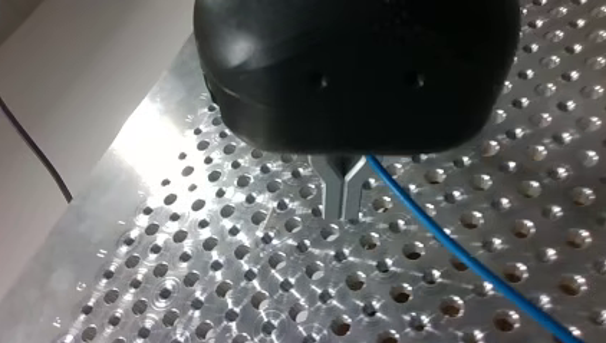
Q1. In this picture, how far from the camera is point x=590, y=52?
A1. 0.222 metres

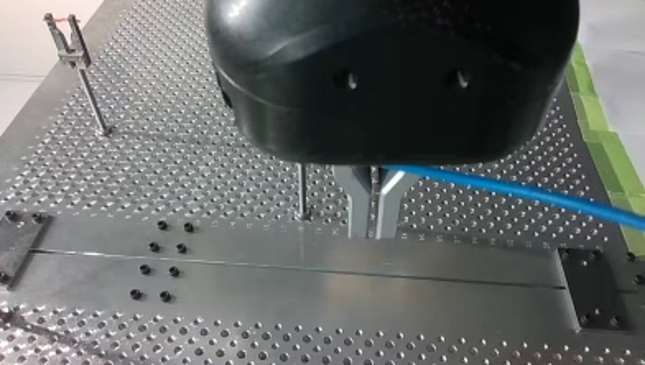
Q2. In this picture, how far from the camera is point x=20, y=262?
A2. 0.537 metres

